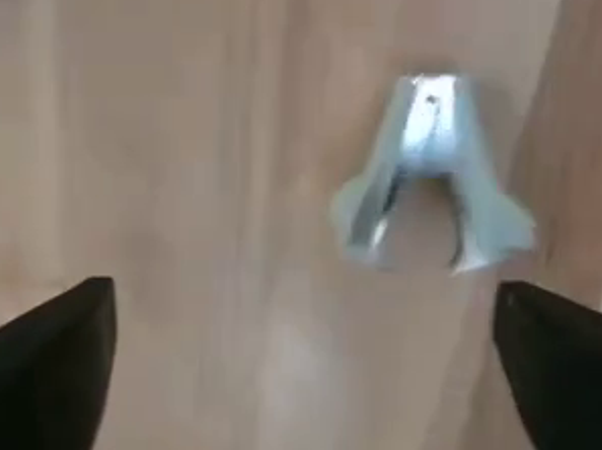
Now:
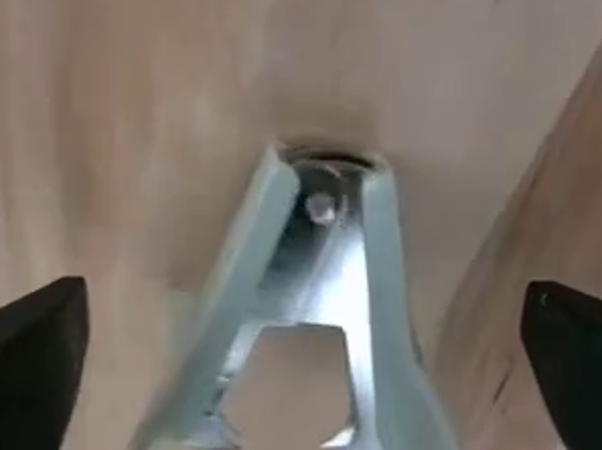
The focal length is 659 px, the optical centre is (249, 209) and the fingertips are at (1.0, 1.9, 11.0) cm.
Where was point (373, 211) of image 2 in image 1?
[460, 97]
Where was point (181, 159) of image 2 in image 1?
[347, 95]
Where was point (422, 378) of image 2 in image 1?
[505, 198]
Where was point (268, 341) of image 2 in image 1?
[405, 193]
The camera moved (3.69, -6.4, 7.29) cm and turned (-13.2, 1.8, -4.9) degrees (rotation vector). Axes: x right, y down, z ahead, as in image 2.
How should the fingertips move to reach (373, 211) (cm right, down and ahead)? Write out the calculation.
Same point in image 1: (460, 97)
Lens distortion: small
With the camera's turn undone = (460, 97) rotated by (13.2, -1.8, 4.9) degrees = (466, -47)
Parallax in y = -47 - 211 = -258 px
Pixels from centre = -47 - 209 = -256 px
Depth = (focal length * move down - pixels from centre * move ahead) / parallax = (659 * (-6.4) - (-256) * 7.29) / (-258) = (-4217.6 - (-1866.24)) / (-258) = -2351.36 / (-258) = 9.1 cm
Right of the camera = (x - centre x) * depth / focal length = (373 - 249) * 9.1 / 659 = 1.7 cm
Down from the camera = (y - centre y) * depth / focal length = (211 - 209) * 9.1 / 659 = 0.0 cm
From the fingertips = (right, down, depth) - fingertips = (1.7, 0.0, 9.1) - (1.0, 1.9, 11.0) = (0.7, -1.9, -1.9) cm
Between the fingers? no
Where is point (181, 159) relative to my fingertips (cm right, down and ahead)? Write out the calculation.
Same point in image 1: (347, 95)
Lens distortion: small
With the camera's turn undone = (347, 95) rotated by (13.2, -1.8, 4.9) degrees = (349, -61)
Parallax in y = -61 - 159 = -220 px
Pixels from centre = -61 - 209 = -270 px
Depth = (focal length * move down - pixels from centre * move ahead) / parallax = (659 * (-6.4) - (-270) * 7.29) / (-220) = (-4217.6 - (-1968.3)) / (-220) = -2249.3 / (-220) = 10.2 cm
Right of the camera = (x - centre x) * depth / focal length = (181 - 249) * 10.2 / 659 = -1.1 cm
Down from the camera = (y - centre y) * depth / focal length = (159 - 209) * 10.2 / 659 = -0.8 cm
From the fingertips = (right, down, depth) - fingertips = (-1.1, -0.8, 10.2) - (1.0, 1.9, 11.0) = (-2.1, -2.7, -0.8) cm
Between the fingers? no
